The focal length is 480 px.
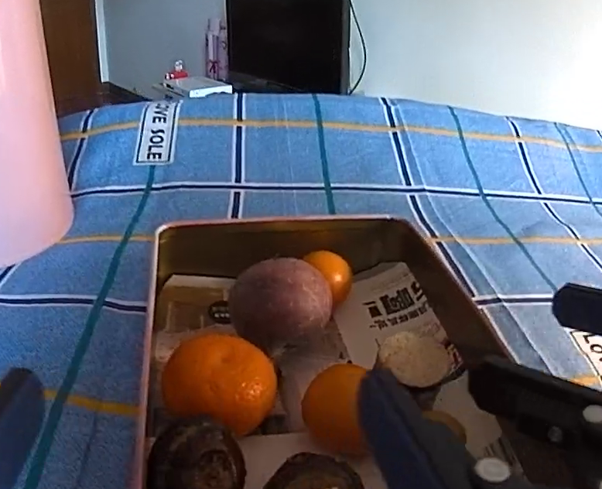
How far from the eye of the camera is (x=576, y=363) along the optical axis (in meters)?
0.24

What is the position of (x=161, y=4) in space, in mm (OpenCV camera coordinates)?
(-891, -1672, 2863)

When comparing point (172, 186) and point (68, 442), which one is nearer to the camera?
point (68, 442)

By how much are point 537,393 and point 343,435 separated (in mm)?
80

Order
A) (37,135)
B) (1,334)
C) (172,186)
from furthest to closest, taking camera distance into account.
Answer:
(172,186) > (37,135) > (1,334)

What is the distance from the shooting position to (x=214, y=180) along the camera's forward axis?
0.40 meters

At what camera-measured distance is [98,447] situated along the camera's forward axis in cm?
17.2

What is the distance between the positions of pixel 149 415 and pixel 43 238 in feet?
0.69

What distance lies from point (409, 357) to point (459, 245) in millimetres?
176

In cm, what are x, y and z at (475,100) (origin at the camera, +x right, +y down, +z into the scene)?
(59.4, -46.5, 144.4)

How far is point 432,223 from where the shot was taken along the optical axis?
0.38 m

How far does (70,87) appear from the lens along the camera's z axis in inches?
151.73

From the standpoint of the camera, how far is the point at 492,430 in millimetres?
192

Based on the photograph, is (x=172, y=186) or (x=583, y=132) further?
(x=583, y=132)

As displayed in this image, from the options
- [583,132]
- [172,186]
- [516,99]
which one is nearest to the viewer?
[172,186]

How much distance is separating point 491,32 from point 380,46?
0.48 m

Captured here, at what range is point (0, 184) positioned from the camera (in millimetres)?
263

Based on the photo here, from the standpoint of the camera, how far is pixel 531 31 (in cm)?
120.3

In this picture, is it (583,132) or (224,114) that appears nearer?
(224,114)

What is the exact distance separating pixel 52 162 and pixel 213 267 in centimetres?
15.2

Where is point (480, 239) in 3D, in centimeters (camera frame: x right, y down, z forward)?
(14.7, -0.4, 36.6)

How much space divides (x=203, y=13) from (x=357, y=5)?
120.8cm

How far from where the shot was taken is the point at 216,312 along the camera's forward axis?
0.845 ft
